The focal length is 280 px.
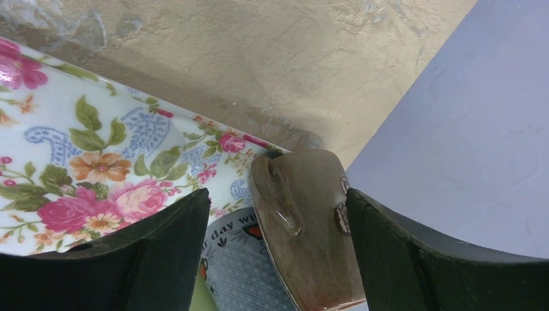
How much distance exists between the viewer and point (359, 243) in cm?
12.6

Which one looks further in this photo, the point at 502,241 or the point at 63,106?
the point at 502,241

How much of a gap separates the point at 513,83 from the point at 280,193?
18.1cm

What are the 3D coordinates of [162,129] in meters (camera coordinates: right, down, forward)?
(-0.059, -0.015, 0.140)

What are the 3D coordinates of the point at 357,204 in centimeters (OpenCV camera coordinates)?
(3.6, 2.1, 13.1)

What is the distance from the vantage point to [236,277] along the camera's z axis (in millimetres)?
181

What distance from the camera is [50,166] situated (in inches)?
4.94

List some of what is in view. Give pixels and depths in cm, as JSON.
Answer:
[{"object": "mug", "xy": [317, 240], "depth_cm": 14.7}, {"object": "lavender wall", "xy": [466, 129], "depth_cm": 21.0}, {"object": "floral tray", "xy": [98, 162], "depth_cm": 13.5}]

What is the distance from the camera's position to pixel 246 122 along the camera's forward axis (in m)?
0.17

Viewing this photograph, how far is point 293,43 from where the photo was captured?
14.6 centimetres

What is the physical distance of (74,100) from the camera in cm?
11.4

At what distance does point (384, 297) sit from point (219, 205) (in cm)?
12.7

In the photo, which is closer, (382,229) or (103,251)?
(103,251)

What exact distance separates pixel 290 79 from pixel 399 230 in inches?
4.07

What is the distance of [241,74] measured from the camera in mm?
144

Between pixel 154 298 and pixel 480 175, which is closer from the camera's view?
pixel 154 298

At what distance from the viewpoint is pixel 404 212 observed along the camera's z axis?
23.7 cm

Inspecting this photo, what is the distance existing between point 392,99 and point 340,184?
0.09 meters
